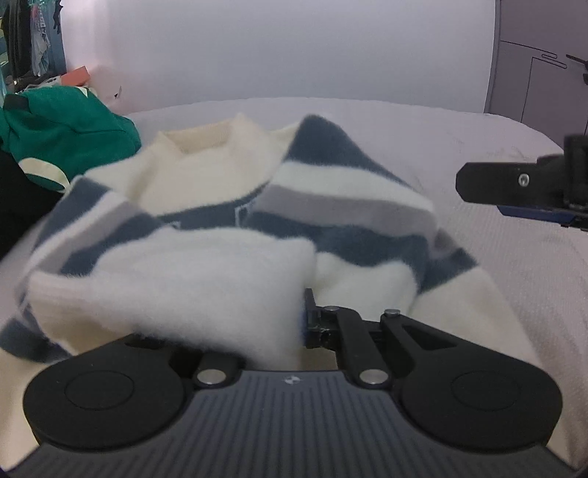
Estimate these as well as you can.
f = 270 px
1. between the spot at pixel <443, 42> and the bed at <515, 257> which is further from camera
The spot at pixel <443, 42>
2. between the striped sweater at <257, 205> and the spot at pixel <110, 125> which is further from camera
The spot at pixel <110, 125>
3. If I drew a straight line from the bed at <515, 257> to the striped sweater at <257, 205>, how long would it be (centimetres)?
27.3 centimetres
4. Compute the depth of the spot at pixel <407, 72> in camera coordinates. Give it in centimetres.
134.8 centimetres
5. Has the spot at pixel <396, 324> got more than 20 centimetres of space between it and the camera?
No
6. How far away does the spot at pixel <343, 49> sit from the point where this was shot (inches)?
51.1 inches
